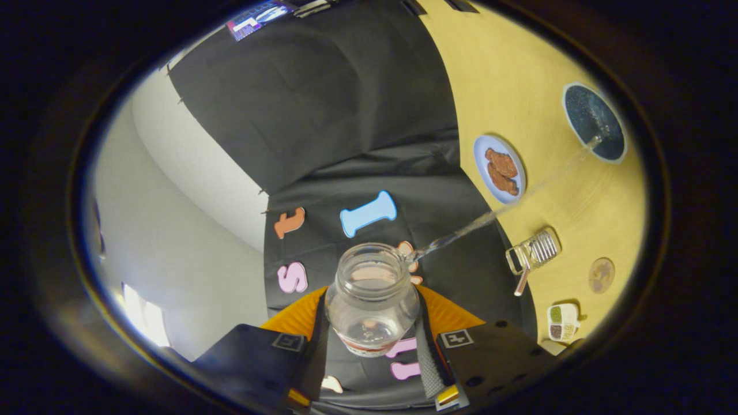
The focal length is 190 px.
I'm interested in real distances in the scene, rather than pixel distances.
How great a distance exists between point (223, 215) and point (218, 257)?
0.736m

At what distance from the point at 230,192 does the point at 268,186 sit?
2.266ft

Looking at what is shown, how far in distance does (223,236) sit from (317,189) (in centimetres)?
229.9

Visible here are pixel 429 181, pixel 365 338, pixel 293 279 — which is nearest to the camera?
pixel 365 338

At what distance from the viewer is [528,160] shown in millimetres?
291

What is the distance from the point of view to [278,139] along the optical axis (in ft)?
3.869

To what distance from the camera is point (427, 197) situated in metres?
0.841

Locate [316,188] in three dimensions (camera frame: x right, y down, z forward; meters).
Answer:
(-0.412, -0.213, 1.296)

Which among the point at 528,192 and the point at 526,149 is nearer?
the point at 526,149

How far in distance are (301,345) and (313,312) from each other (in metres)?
0.039

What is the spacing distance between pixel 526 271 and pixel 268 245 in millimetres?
1482

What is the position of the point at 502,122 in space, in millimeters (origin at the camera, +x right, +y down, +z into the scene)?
(302, -249, 315)

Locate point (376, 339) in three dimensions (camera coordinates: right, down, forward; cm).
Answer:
(0.1, 9.7, 10.1)

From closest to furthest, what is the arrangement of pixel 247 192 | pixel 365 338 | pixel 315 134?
1. pixel 365 338
2. pixel 315 134
3. pixel 247 192

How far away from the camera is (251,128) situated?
3.532ft

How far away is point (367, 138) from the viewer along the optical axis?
1156 mm

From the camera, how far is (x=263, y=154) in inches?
50.82

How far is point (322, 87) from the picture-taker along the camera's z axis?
0.868 meters

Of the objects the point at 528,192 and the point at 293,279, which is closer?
the point at 528,192

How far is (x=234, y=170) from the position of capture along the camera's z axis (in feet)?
4.834

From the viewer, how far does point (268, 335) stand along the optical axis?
63 millimetres

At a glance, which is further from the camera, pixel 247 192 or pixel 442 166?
pixel 247 192

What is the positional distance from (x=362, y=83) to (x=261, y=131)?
33.30 inches
